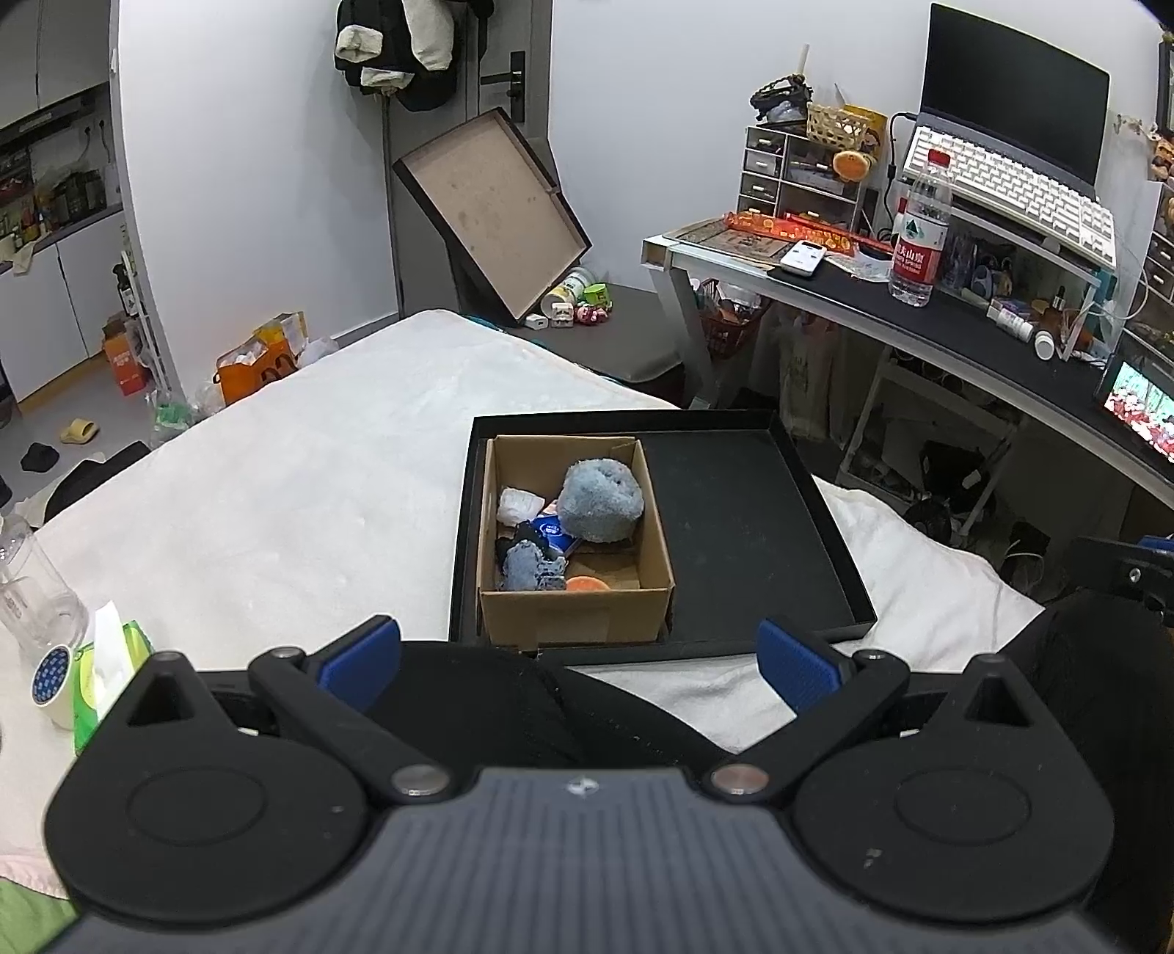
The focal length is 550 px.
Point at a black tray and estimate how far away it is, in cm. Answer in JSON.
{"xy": [756, 544], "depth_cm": 57.9}
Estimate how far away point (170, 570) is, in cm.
50.9
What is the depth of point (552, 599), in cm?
40.7
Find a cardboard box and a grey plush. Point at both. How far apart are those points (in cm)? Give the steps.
Cardboard box: pixel (629, 610), depth ≈ 42.0 cm
Grey plush: pixel (601, 501), depth ≈ 48.7 cm
Difference across the image ≈ 8.7 cm
Depth difference = 48.7 − 42.0 = 6.7 cm
Distance = √(difference across the image² + depth difference²) = √(8.7² + 6.7²) = 11.0 cm
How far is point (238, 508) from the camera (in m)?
0.595
